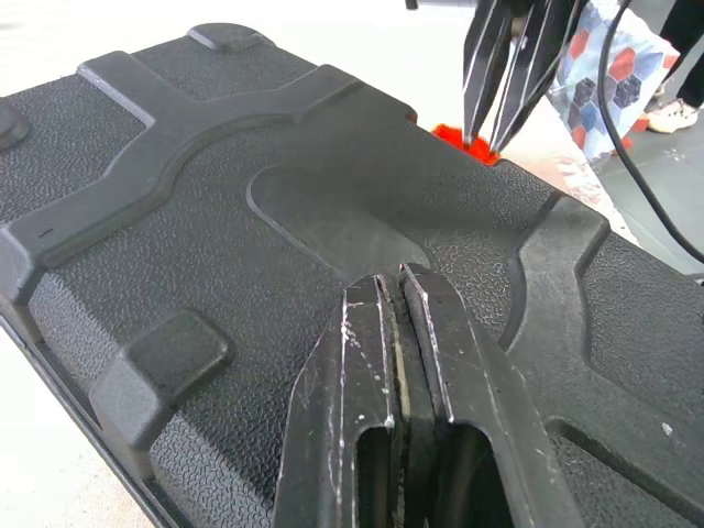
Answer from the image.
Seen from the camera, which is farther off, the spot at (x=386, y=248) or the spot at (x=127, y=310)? the spot at (x=386, y=248)
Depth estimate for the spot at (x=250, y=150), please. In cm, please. 14.1cm
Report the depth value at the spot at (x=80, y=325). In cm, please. 10.3cm
